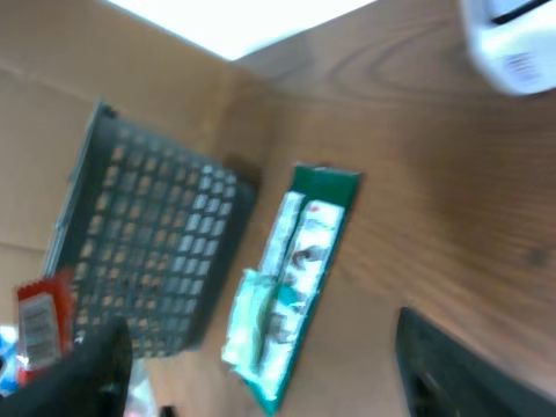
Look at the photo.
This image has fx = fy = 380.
the camera and the surface at (45, 202) less than 40 centimetres apart? no
Need the closer of the surface at (173, 109) and the surface at (365, 78) to the camera. The surface at (365, 78) is nearer.
how much behind the surface at (478, 83) is the surface at (173, 60) That's about 59.5 centimetres.
Give me the range from the camera to the surface at (364, 389). About 35.4 centimetres.
Work out how far the surface at (17, 194) is from the camera's viewpoint. 83.0 centimetres.
